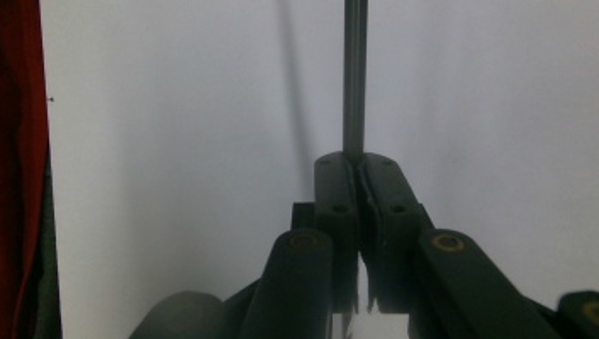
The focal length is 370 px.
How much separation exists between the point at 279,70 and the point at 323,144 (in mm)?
39

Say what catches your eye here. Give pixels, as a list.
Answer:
- thin rod [353, 50]

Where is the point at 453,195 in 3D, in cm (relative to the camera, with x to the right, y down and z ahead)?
(6.9, 1.2, 16.1)

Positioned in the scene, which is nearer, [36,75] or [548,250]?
[548,250]

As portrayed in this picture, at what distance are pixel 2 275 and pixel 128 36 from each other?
156mm

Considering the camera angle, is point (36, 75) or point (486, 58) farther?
point (36, 75)

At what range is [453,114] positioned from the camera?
0.161 meters

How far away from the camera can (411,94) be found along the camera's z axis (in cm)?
16.3

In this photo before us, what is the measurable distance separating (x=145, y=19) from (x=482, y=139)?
0.533 ft

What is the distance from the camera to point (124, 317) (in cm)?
16.6

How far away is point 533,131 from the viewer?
6.28 inches

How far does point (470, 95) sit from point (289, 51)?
0.084 m

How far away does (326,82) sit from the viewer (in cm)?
16.5

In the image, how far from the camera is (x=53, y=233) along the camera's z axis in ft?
0.728

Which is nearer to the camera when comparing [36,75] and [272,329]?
[272,329]

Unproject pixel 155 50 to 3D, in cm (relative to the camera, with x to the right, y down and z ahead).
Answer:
(-6.5, -5.4, 16.9)

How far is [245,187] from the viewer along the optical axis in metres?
0.165

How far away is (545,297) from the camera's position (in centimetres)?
15.7
